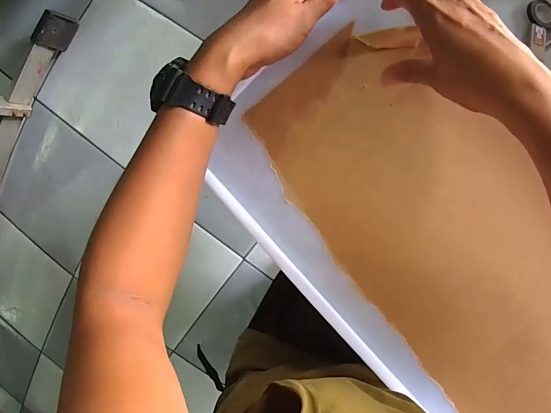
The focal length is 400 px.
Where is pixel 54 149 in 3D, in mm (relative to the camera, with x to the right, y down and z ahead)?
(-495, -141, 802)

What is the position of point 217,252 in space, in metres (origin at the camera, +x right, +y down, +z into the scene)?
(-0.121, 0.094, 0.827)

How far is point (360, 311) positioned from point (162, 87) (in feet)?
0.900

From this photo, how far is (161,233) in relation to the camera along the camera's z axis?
319mm

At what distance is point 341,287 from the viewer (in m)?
0.382

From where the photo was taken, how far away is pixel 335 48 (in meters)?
0.376

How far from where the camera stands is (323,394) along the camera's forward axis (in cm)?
26.8

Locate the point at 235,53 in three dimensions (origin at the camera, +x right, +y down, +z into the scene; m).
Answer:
(-0.032, -0.120, 0.297)

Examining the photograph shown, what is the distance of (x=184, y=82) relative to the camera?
29.9 cm

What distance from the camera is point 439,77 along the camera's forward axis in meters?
0.273

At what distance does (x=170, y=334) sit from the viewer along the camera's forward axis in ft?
2.895

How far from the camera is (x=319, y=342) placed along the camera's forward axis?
395 mm

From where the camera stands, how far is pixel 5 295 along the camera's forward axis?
90.8 cm
